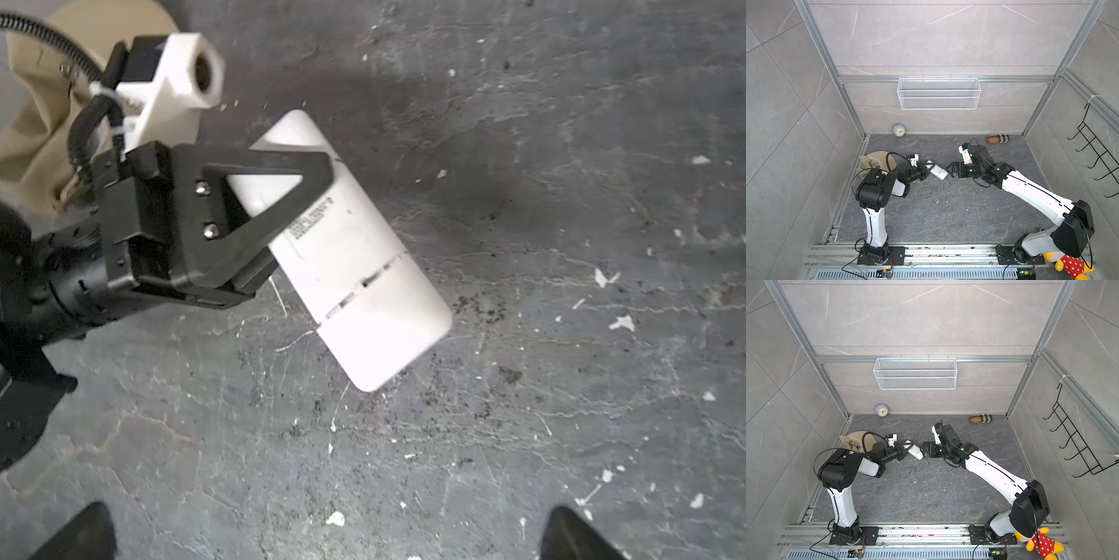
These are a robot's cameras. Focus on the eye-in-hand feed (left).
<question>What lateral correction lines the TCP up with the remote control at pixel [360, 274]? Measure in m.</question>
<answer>0.016 m to the right</answer>
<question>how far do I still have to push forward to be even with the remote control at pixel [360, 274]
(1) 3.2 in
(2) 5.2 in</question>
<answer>(2) 5.2 in</answer>
